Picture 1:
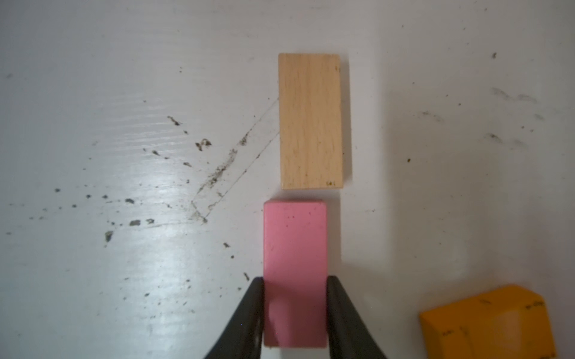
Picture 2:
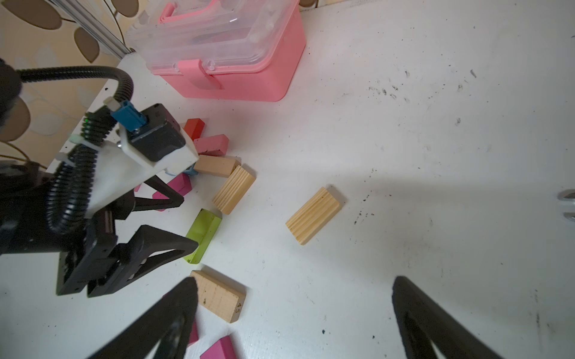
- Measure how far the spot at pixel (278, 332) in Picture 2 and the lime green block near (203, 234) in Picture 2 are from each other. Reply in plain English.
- Straight-line distance, the spot at pixel (278, 332) in Picture 2 to the lime green block near (203, 234) in Picture 2: 14.1 cm.
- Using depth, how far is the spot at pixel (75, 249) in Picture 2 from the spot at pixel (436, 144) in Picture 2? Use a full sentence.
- The 3D distance between the spot at pixel (75, 249) in Picture 2 and the spot at pixel (436, 144) in Picture 2 comes to 35.2 cm.
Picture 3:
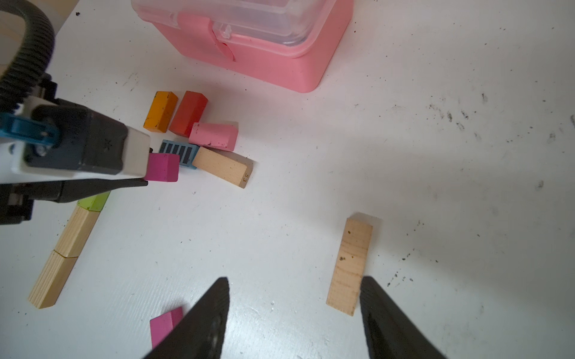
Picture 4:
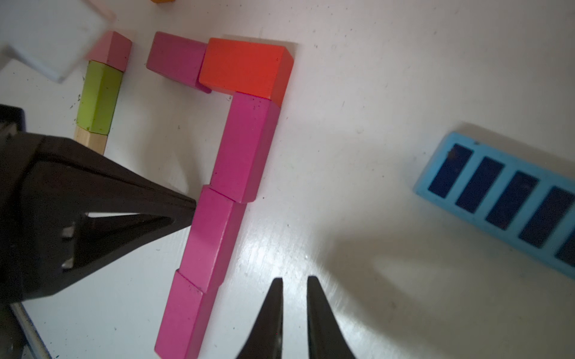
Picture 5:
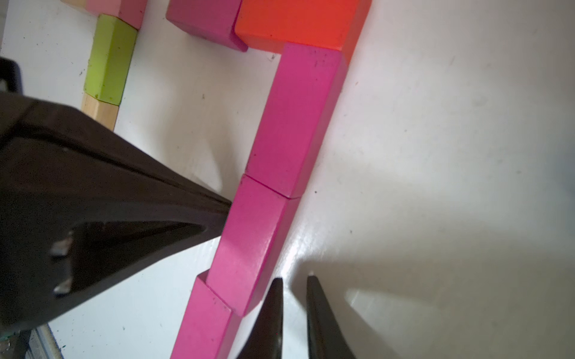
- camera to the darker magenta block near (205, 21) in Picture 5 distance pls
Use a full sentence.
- By my estimate, the darker magenta block near (205, 21) in Picture 5 is 11.0 cm from the camera.
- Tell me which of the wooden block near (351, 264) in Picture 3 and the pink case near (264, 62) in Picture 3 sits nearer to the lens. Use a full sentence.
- Of the wooden block near (351, 264) in Picture 3 and the pink case near (264, 62) in Picture 3, nearest the camera position is the wooden block.
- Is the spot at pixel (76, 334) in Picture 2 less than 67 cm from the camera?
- Yes.
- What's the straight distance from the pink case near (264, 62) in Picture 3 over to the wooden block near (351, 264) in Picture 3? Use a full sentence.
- The distance separating the pink case near (264, 62) in Picture 3 and the wooden block near (351, 264) in Picture 3 is roughly 22.5 cm.
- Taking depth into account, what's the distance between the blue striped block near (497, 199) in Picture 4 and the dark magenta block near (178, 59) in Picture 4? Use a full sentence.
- Measured point to point, the blue striped block near (497, 199) in Picture 4 and the dark magenta block near (178, 59) in Picture 4 are 19.5 cm apart.
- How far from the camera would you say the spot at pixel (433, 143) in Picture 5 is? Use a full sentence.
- The camera is separated from the spot at pixel (433, 143) in Picture 5 by 8.0 cm.
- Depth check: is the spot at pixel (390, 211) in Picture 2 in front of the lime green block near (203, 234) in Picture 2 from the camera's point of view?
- Yes.
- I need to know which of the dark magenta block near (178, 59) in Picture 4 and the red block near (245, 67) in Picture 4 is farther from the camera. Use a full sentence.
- Of the two, the dark magenta block near (178, 59) in Picture 4 and the red block near (245, 67) in Picture 4, the farther is the dark magenta block.
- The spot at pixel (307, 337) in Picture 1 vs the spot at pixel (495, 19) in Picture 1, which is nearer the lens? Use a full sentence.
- In the comparison between the spot at pixel (307, 337) in Picture 1 and the spot at pixel (495, 19) in Picture 1, the closer to the camera is the spot at pixel (307, 337) in Picture 1.
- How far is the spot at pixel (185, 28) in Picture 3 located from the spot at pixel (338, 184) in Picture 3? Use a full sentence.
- Measured in 3D, the distance from the spot at pixel (185, 28) in Picture 3 to the spot at pixel (338, 184) in Picture 3 is 23.7 cm.
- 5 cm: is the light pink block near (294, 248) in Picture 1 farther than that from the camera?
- Yes.
